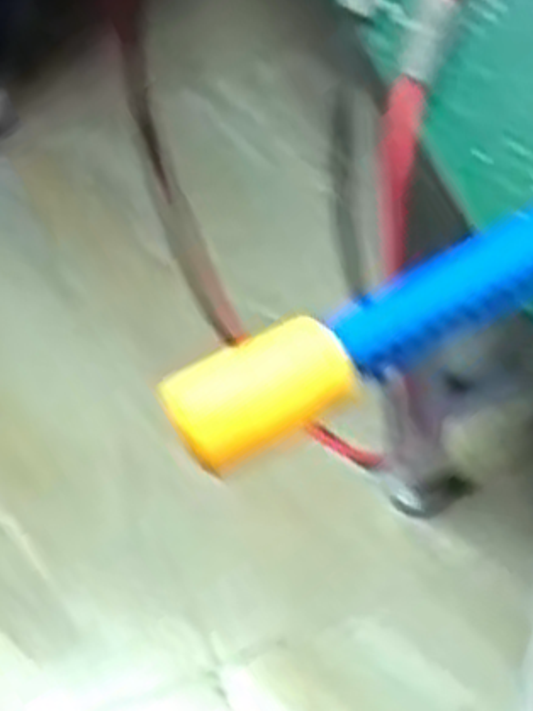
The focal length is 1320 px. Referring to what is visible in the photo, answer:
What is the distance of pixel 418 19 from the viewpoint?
32.4cm

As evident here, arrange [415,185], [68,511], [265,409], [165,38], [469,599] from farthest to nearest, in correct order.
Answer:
1. [165,38]
2. [68,511]
3. [469,599]
4. [415,185]
5. [265,409]

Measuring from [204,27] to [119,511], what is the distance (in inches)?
18.77

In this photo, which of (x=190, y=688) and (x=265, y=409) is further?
(x=190, y=688)

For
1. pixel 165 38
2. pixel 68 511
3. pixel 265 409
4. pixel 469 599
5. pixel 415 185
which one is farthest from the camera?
pixel 165 38

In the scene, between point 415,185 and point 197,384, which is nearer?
point 197,384

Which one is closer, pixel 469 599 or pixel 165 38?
pixel 469 599

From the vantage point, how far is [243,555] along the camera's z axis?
3.653ft

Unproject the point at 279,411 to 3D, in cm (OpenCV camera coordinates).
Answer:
(0.2, 1.1, 25.3)

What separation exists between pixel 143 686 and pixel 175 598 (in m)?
0.079

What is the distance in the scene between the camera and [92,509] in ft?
3.824

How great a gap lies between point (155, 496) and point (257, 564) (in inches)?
4.40

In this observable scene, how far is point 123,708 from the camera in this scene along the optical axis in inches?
42.17

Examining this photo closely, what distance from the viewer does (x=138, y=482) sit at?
3.820ft

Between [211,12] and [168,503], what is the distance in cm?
47.6

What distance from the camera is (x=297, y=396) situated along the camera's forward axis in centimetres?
25.3

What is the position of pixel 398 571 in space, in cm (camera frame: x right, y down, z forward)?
(10.8, 17.8, 107.7)

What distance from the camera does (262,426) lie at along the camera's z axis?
25.3cm

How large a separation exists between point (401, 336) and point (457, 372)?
2.355 feet

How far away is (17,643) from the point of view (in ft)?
3.678

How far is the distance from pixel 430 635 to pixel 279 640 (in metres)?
0.126

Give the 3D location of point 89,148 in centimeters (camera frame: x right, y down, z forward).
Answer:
(-17.2, -20.0, 136.2)

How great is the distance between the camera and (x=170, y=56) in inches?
51.21
